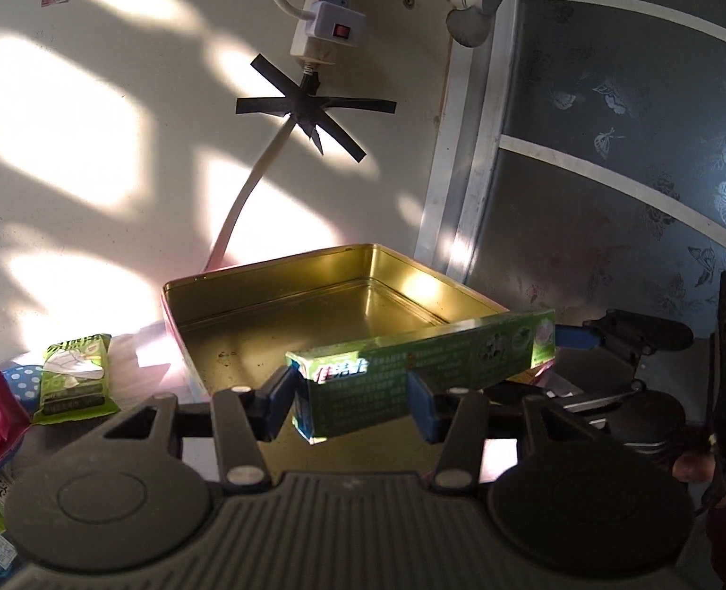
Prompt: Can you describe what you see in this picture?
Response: A black gripper holds a long green box over an open gold-coloured tin, with a sunlit wall, a taped cable and a grey patterned door behind.

Prompt: camera distance: pixel (x=294, y=15) less than the open gold tin at (x=274, y=319)? Answer yes or no.
Response: yes

Prompt: What distance is there between the open gold tin at (x=274, y=319) and the green wipes packet at (x=76, y=371) (cm)? Number only.
Response: 23.6

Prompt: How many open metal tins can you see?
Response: There is one open metal tin.

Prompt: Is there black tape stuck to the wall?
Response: Yes, strips of black tape are stuck across a cable on the wall.

